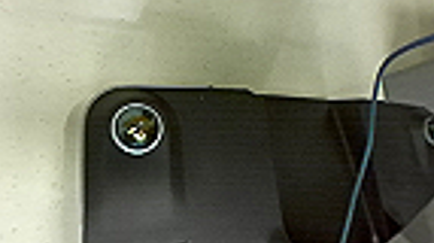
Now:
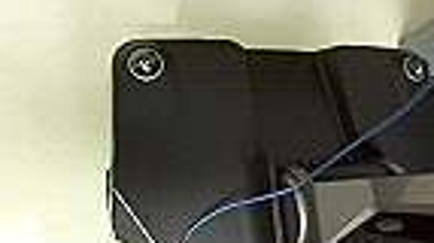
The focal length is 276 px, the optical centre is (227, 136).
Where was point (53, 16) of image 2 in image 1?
out of view
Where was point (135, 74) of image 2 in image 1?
[121, 145]
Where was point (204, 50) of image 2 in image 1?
[217, 106]
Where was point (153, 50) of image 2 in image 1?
[147, 105]
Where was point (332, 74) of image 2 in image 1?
[354, 135]
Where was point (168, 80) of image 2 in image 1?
[168, 151]
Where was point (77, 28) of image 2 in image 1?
[19, 37]
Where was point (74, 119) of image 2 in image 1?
[9, 165]
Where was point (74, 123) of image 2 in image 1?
[9, 169]
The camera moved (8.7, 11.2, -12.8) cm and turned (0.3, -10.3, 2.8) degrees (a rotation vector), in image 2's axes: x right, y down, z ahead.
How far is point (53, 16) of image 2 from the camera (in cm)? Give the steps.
Same point in image 1: out of view, so can't triangulate
Estimated depth ≈ 70.8 cm
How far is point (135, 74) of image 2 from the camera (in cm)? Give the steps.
Same point in image 1: (121, 145)
Lens distortion: small
Without the rotation = (121, 145) rotated by (-0.3, 10.3, -2.8) degrees = (175, 150)
Disparity in y = 150 − 74 = 76 px
Pixels from centre = 150 − 136 = 14 px
Depth = (focal length × move down − pixels from centre × move ahead) ÷ disparity = (276 × 11.2 − 14 × (-12.8)) ÷ 76 = (3091.2 − (-179.2)) ÷ 76 = 3270.4 ÷ 76 = 43.0 cm
